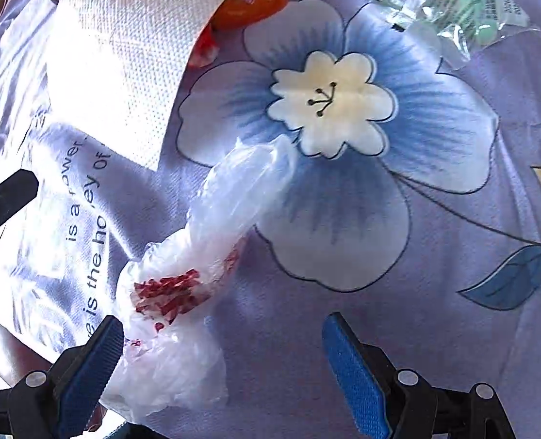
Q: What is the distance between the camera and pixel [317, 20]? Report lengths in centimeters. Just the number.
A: 14.7
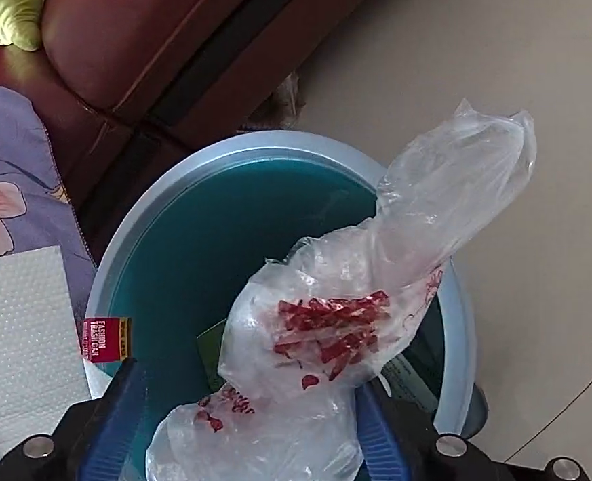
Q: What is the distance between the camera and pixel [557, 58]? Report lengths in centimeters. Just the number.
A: 53.7
